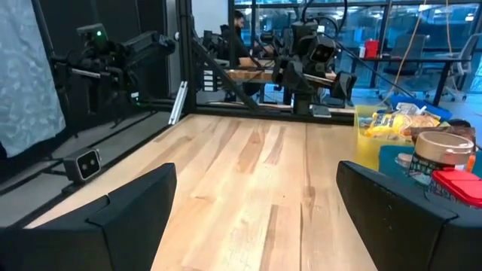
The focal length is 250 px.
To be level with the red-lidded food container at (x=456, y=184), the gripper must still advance 5.6 in.
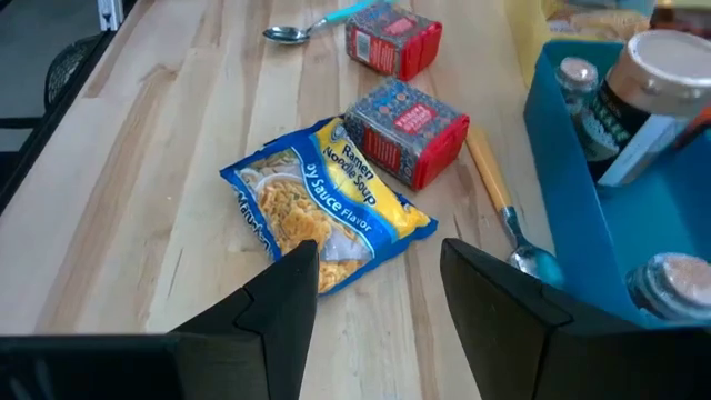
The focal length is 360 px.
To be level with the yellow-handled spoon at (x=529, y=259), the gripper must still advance 5.1 in.
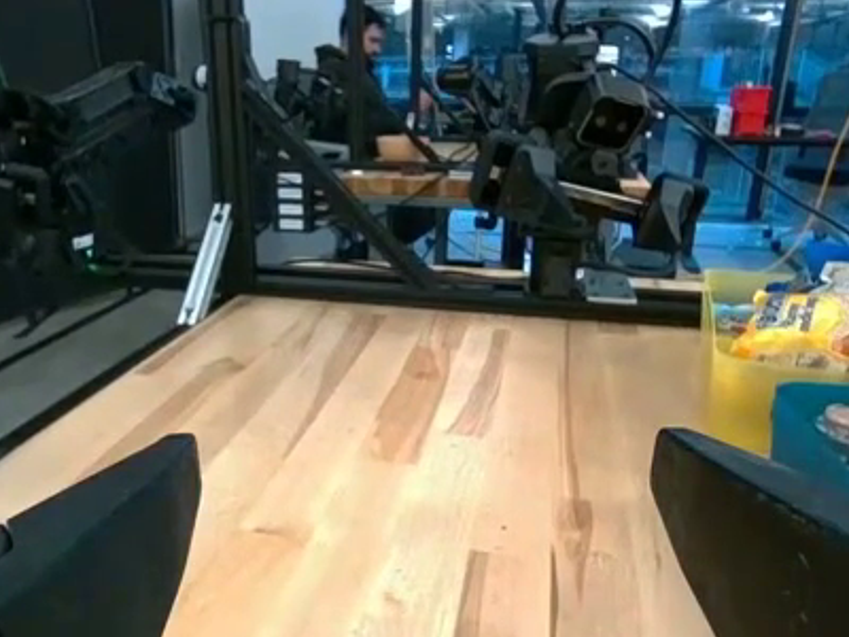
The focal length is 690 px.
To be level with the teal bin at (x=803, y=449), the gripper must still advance 9.2 in.
